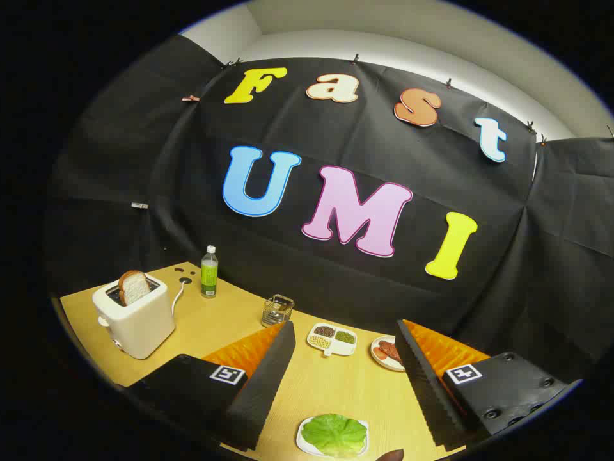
What depth does the camera see the green-labelled bottle located at [208, 272] at?
(A) 6 inches (B) 10 inches (C) 26 inches (D) 16 inches
=> C
depth of the wooden table located at [319, 385]
(A) 3 inches (B) 15 inches (C) 32 inches (D) 7 inches
=> B
Out of pixel [339, 153] and pixel [305, 377], which is closer in?
(A) pixel [339, 153] (B) pixel [305, 377]
=> B
For this image, determine the depth of pixel [209, 255].
(A) 17 inches (B) 26 inches (C) 11 inches
=> B
Estimate how far pixel [305, 377] lies from the green-labelled bottle located at [208, 272] in the physical scene.
(A) 19 inches (B) 12 inches
=> A
i need the depth for pixel [471, 215]
(A) 24 inches (B) 48 inches (C) 34 inches (D) 68 inches
=> A
Checking: how far is pixel [384, 141] from my camera right now?
(A) 26 inches (B) 14 inches (C) 8 inches
=> A
Estimate how far the wooden table located at [319, 385] lies from pixel [266, 200] in the physical scene.
(A) 28 inches (B) 18 inches
=> A
